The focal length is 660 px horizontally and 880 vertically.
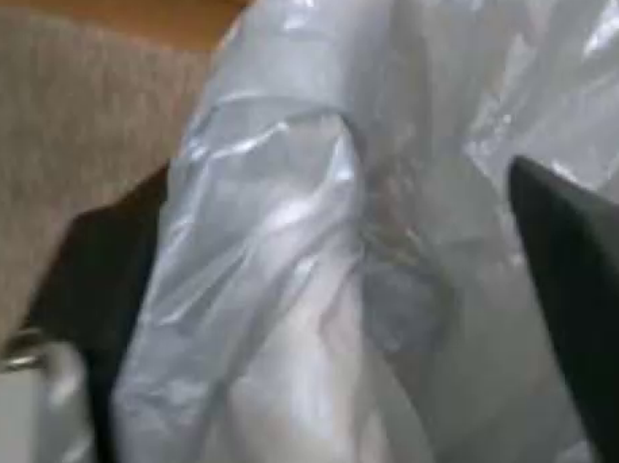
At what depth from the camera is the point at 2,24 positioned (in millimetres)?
432

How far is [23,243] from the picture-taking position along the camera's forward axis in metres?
0.375

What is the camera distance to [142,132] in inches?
16.67

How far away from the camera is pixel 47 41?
43.5 cm

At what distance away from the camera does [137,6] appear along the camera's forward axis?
43.4 centimetres
